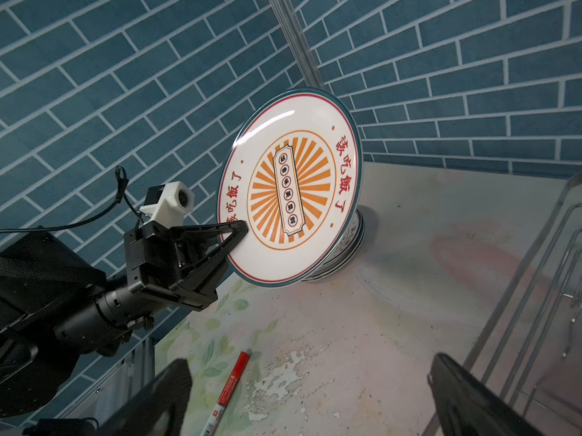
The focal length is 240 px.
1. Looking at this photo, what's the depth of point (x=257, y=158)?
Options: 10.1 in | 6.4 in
10.1 in
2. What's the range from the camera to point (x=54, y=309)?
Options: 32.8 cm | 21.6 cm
21.6 cm
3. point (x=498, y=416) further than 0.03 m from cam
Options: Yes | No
Yes
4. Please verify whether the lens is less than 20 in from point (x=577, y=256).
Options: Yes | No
Yes
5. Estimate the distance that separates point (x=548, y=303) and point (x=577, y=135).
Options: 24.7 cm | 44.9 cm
24.7 cm
